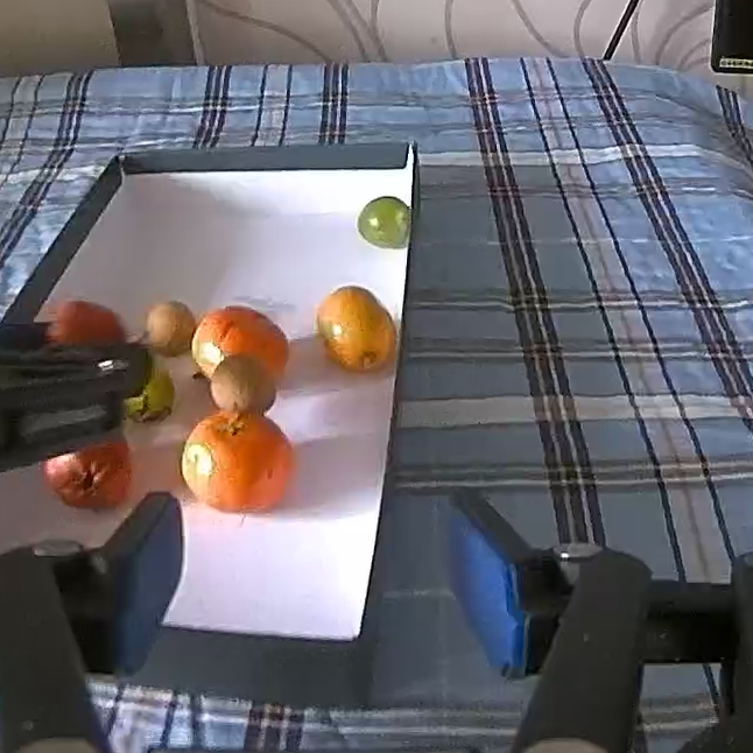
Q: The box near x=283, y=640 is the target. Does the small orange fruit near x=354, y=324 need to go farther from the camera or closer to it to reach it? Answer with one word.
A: Closer.
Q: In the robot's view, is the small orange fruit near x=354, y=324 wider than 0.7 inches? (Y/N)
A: Y.
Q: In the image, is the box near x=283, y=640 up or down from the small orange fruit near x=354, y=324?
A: Down.
